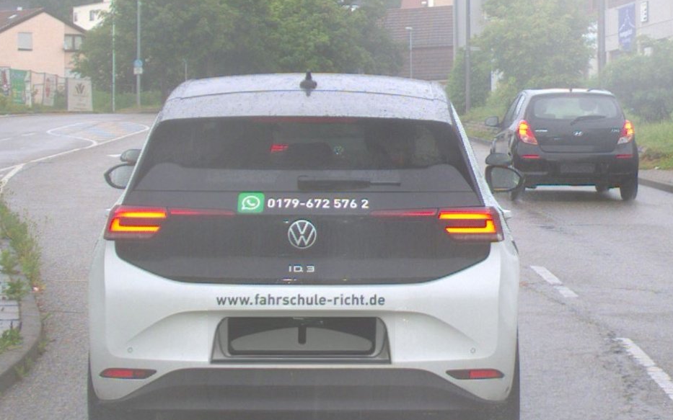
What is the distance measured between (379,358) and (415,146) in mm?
832

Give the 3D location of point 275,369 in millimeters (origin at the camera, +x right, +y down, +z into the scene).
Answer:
(-227, 584, 9184)

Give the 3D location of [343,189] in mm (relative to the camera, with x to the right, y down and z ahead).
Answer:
(26, -76, 9298)

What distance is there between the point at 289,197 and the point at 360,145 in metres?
0.35

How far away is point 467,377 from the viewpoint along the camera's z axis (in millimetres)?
9280

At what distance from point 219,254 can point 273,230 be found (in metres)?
0.22

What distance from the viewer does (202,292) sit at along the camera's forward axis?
933 centimetres

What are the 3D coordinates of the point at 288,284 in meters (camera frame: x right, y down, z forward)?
(-0.18, 0.28, 9.25)

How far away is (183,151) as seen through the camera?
9.53m

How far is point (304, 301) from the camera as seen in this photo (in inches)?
365

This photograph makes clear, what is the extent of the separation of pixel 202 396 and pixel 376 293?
756 millimetres

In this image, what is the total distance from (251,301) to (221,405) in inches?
15.7

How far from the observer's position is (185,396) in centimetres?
928

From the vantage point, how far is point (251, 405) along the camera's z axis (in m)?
9.29

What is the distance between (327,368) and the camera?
9.18 meters

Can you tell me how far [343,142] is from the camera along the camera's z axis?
30.7ft

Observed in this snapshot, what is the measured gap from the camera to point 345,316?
920cm

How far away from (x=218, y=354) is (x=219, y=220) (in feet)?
1.62
